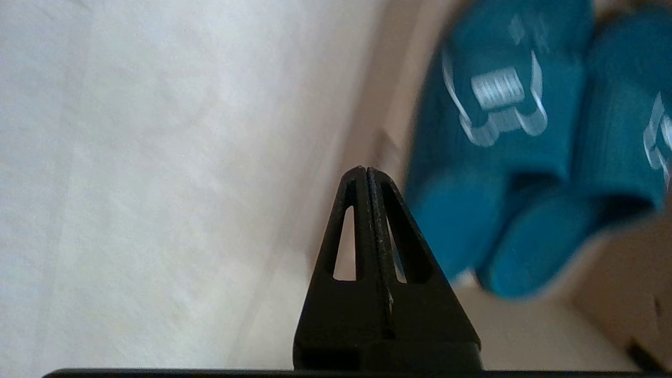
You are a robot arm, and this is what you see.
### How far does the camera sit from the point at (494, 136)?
25.7 centimetres

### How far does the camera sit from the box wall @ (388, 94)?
30.3 centimetres

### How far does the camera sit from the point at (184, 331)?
37.1 centimetres

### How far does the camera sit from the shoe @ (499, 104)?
25.0 centimetres

